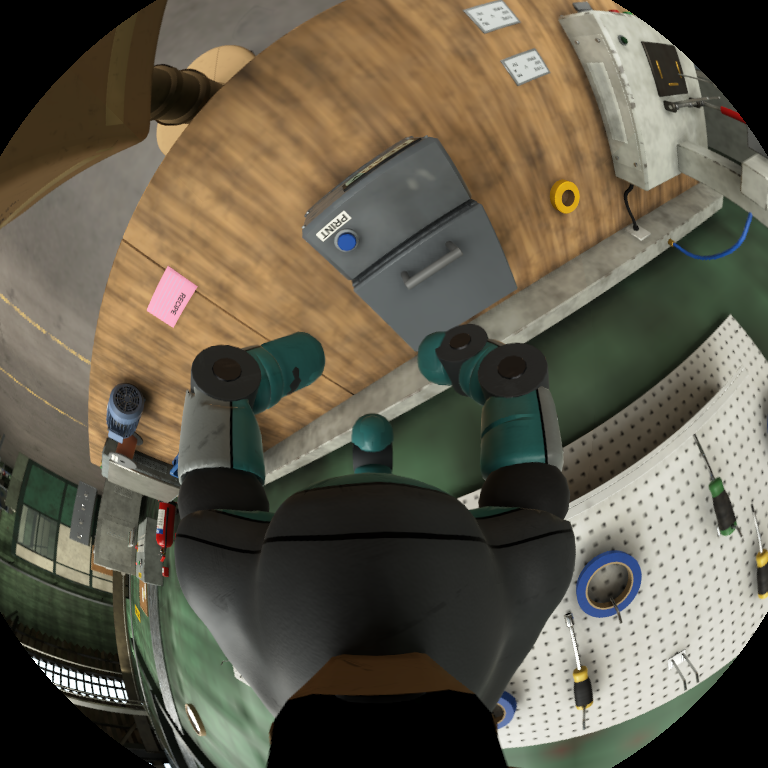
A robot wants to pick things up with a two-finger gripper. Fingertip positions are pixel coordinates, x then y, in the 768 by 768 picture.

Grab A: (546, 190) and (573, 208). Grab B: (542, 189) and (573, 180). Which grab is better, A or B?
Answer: A

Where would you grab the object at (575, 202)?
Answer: [[556, 214], [568, 176]]

